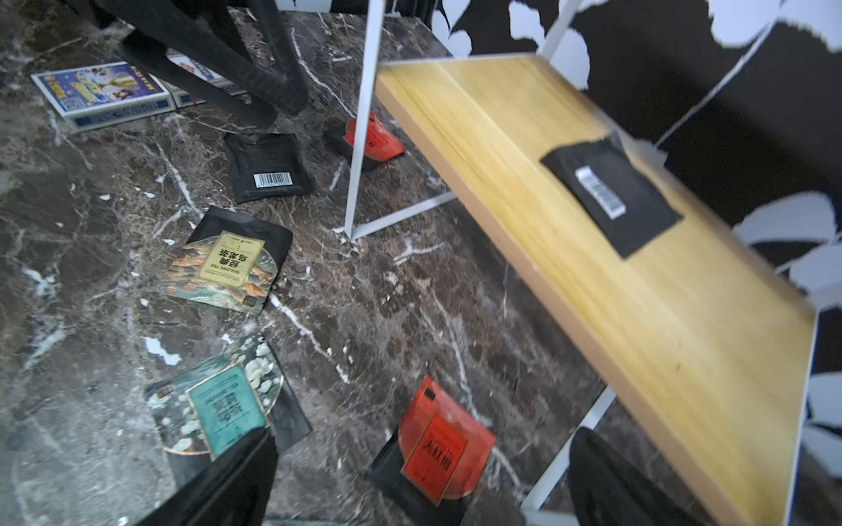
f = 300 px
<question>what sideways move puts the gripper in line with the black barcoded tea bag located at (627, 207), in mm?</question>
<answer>right by 133</answer>
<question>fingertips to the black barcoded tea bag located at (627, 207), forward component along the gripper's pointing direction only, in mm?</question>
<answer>124</answer>
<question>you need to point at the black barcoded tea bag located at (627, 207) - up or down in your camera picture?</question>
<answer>up</answer>
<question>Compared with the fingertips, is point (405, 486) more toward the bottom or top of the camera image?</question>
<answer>bottom</answer>
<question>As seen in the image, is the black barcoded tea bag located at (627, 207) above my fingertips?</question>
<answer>yes</answer>
